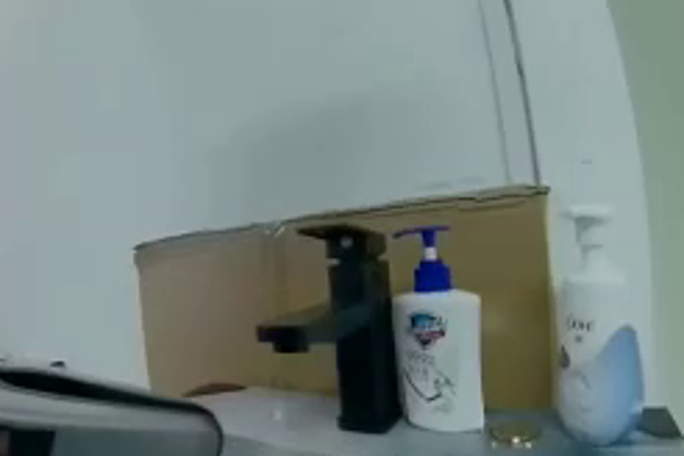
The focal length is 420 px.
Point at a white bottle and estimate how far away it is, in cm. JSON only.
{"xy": [432, 318], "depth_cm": 32.1}
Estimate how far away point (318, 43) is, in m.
0.506
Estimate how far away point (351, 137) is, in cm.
48.5
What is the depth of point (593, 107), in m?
0.338
